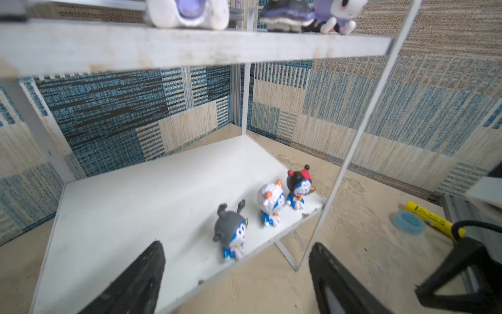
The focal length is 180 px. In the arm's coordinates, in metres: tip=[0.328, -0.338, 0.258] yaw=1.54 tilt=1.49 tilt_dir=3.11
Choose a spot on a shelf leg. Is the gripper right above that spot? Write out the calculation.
Shelf leg: pixel (400, 39)
Where the gripper would land: below the image
Offset right in the image ≈ 0.122 m
Offset up in the image ≈ 0.098 m
Image right, in the arm's axes = (cos(yaw), sin(yaw)) = (cos(1.54), sin(1.54)) = (0.031, 1.000)
Image up, in the arm's axes = (-sin(yaw), cos(yaw)) = (-1.000, 0.031)
Move = offset right × image right + offset up × image up = 0.122 × (0.031, 1.000) + 0.098 × (-1.000, 0.031) = (-0.094, 0.125) m
New position = tip + move = (0.328, -0.338) + (-0.094, 0.125) = (0.234, -0.213) m
Length of the move = √((-0.094)² + 0.125²) = 0.156 m
Lined up (within 0.02 m)? 0.156 ≥ 0.02, so no
